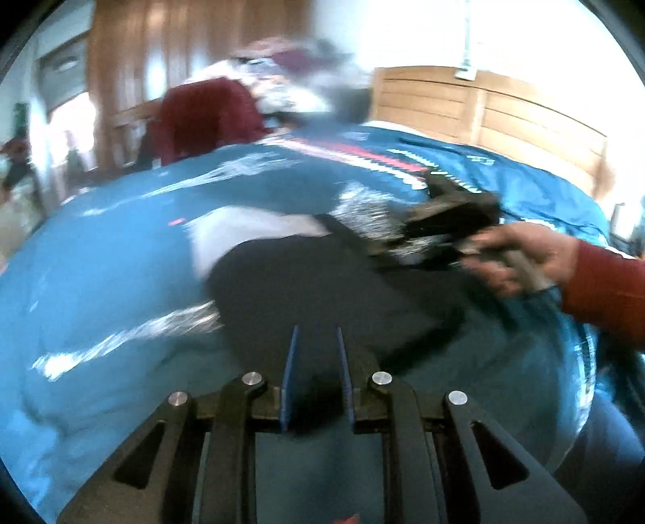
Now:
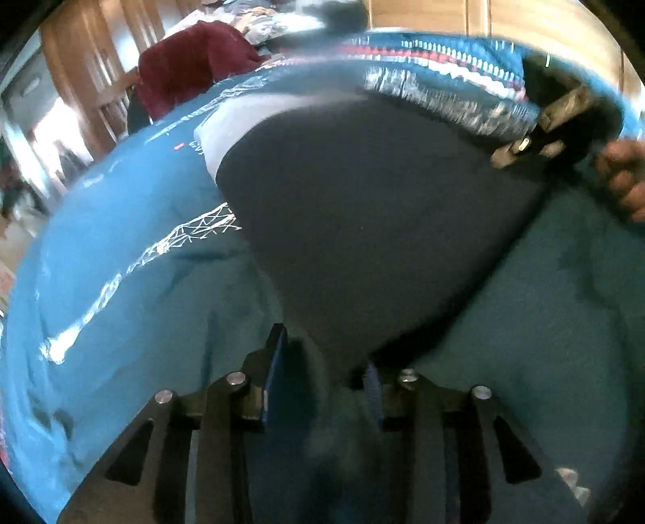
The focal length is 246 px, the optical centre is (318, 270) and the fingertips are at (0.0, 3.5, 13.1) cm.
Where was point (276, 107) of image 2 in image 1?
[255, 233]
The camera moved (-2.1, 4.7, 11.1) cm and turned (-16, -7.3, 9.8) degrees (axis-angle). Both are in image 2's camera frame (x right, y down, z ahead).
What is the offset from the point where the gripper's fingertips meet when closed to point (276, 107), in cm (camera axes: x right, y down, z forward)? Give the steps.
Same point in image 1: (255, 233)
Lens distortion: too large to triangulate
Depth by eye ≈ 21.8 cm
Right of the camera ≈ -4.5 cm
Down from the camera ≈ -17.3 cm
From the fingertips = (right, down, depth) - fingertips = (-4.5, -17.3, 21.8) - (0.0, 3.5, 13.1) = (-4.5, -20.8, 8.7) cm
Between the fingers? no
